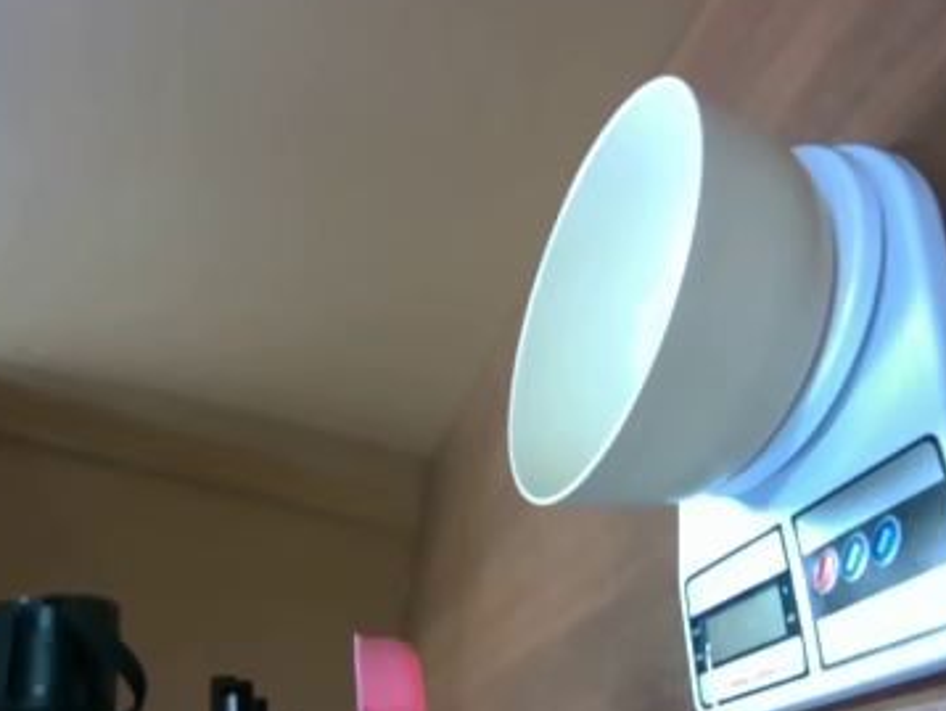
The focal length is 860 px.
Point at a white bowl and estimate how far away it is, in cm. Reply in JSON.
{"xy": [685, 281], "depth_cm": 25.2}
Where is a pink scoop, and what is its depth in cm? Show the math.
Pixel: (384, 656)
Endpoints: (357, 704), (423, 700)
Span in the image = sqrt((423 - 357)^2 + (704 - 700)^2) = 66 px
True span: about 3.4 cm
Distance = focal length * true span / span in the image = 860 * 3.4 / 66 = 44.3 cm
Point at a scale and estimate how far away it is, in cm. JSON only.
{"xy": [860, 585], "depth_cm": 26.9}
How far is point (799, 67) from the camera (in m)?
0.419
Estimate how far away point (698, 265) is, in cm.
25.3
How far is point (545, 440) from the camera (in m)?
0.383
